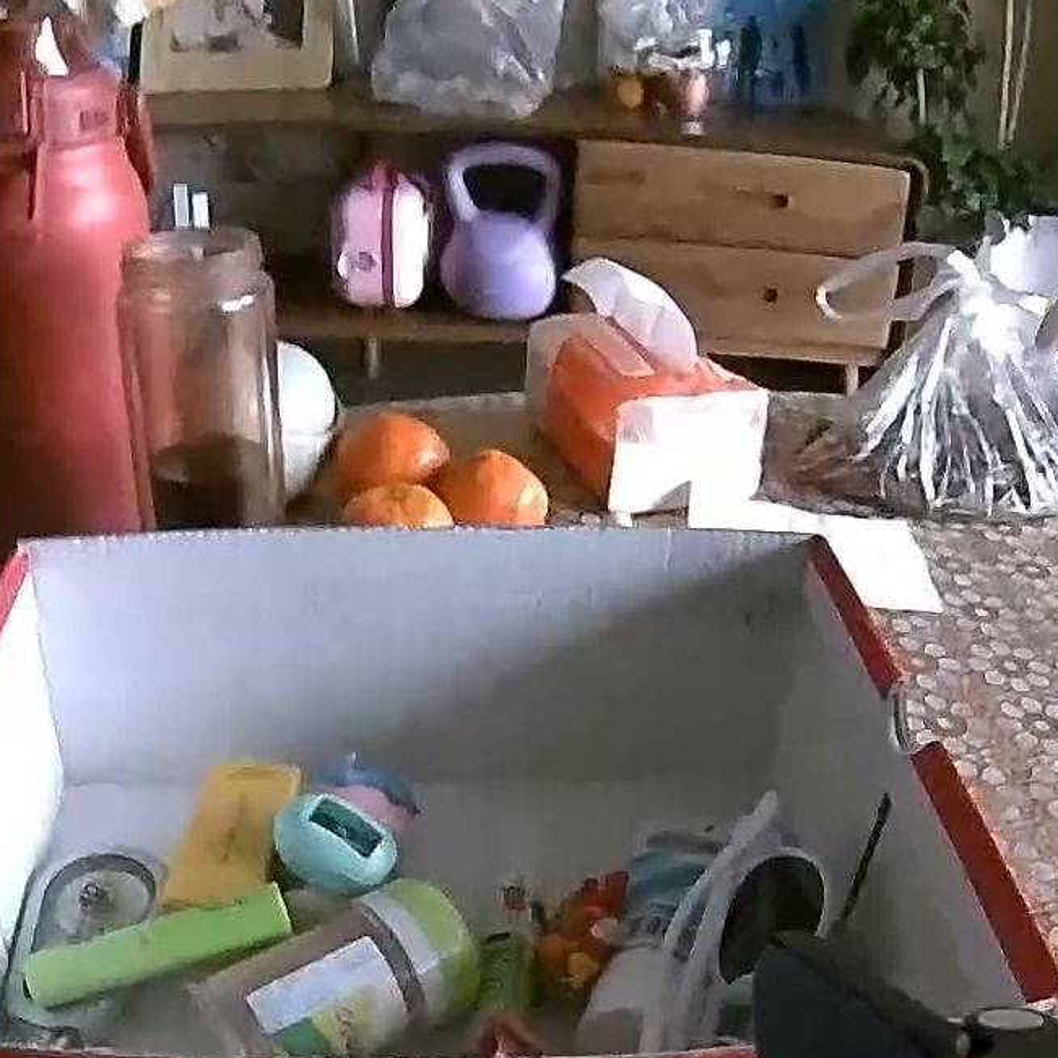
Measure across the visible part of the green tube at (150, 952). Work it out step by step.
Real size ≈ 8.3 cm
Opposite edges: (19, 988), (289, 915)
Size in the image = √((289 − 19)² + (988 − 915)²) = 280 px
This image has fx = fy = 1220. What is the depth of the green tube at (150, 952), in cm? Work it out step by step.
Distance from the camera = focal length × real size ÷ size in the image = 1220 × 8.3 ÷ 280 = 36.2 cm
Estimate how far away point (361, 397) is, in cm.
190.7
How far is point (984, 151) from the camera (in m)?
1.523
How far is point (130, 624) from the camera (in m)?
0.416
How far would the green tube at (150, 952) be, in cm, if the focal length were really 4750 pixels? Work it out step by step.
Distance from the camera = focal length × real size ÷ size in the image = 4750 × 8.3 ÷ 280 = 140.8 cm
